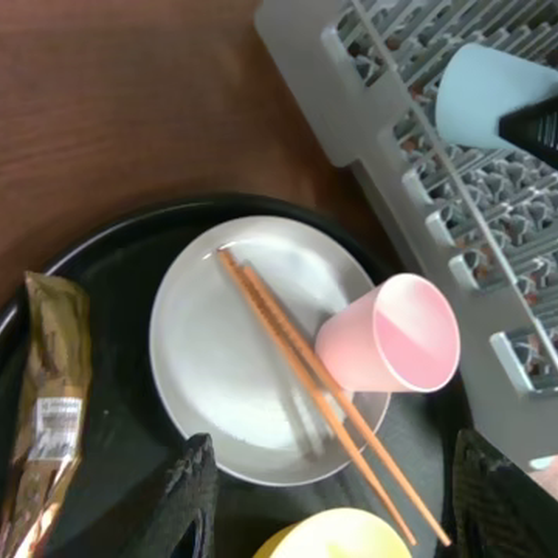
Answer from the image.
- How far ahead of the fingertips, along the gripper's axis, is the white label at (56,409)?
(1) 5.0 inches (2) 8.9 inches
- 1
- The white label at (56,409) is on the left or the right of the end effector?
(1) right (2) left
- 2
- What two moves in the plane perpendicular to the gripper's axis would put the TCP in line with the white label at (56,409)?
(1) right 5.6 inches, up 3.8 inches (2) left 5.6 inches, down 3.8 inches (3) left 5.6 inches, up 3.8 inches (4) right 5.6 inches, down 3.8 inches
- 2
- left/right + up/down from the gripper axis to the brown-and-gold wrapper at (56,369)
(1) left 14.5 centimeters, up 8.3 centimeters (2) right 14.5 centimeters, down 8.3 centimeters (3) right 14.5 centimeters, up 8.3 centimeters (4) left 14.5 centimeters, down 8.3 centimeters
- 4
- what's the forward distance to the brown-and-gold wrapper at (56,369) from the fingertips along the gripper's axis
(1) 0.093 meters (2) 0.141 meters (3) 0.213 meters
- 2
